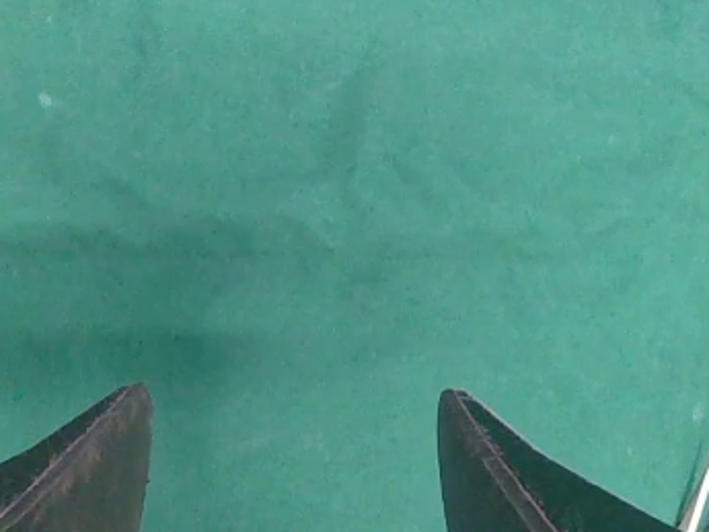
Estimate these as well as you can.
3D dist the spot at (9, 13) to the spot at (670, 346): 7.4 inches
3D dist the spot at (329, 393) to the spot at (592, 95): 4.0 inches
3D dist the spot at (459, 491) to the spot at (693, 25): 5.9 inches
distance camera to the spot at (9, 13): 6.5 inches
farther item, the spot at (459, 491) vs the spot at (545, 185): the spot at (545, 185)
